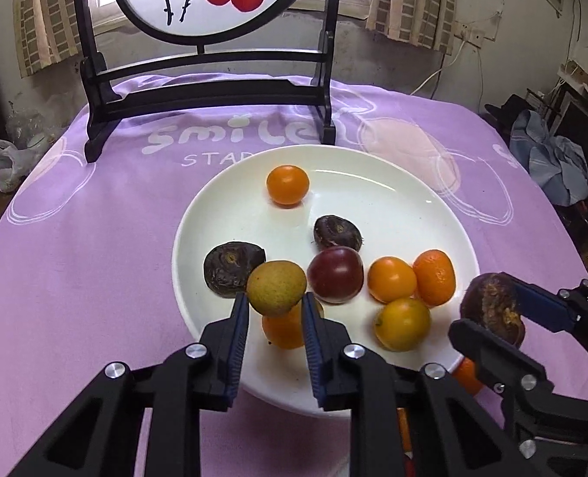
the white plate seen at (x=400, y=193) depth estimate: 27 cm
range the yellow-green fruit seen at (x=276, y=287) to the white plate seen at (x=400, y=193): 21 cm
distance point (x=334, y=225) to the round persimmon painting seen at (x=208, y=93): 28 cm
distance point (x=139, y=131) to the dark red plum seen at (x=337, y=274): 36 cm
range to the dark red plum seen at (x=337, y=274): 17 cm
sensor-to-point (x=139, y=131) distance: 33 cm
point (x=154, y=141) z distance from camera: 31 cm
